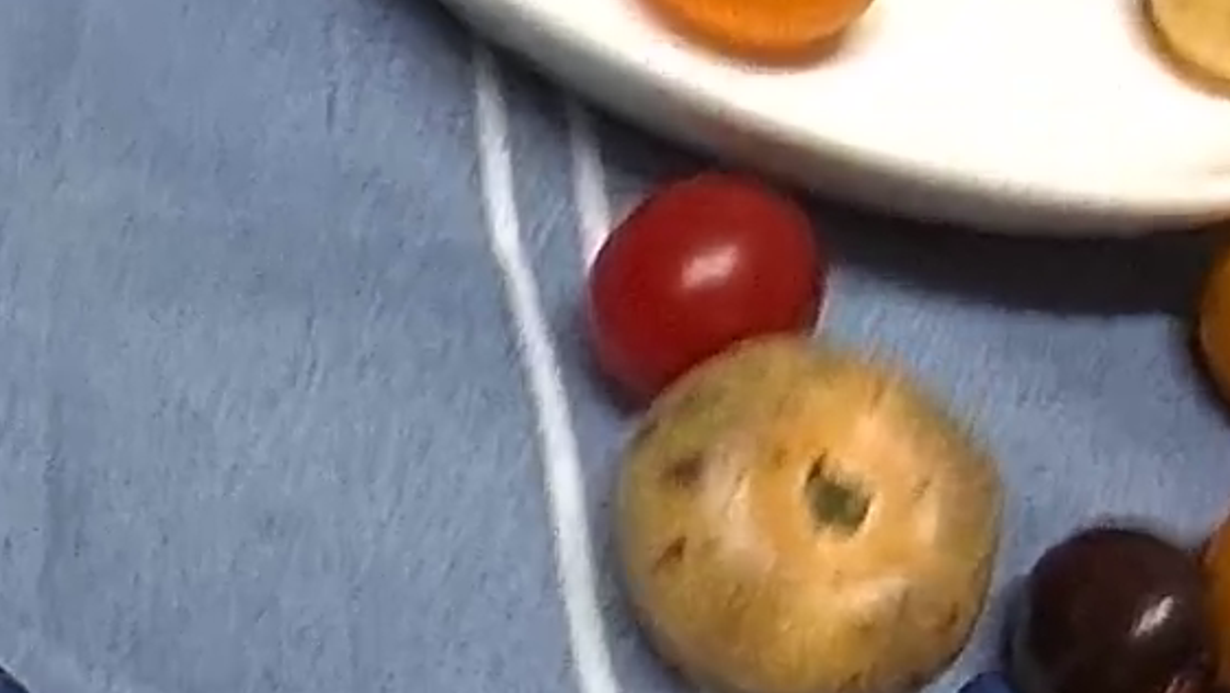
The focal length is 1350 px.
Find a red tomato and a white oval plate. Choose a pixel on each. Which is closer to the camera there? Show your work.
Red tomato: at (711, 268), depth ~ 16.7 cm
White oval plate: at (1005, 99), depth ~ 22.6 cm
Comparison: 16.7 < 22.6
Closer: red tomato
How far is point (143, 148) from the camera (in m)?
0.20
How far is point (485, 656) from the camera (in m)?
0.16
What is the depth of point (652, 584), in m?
0.15
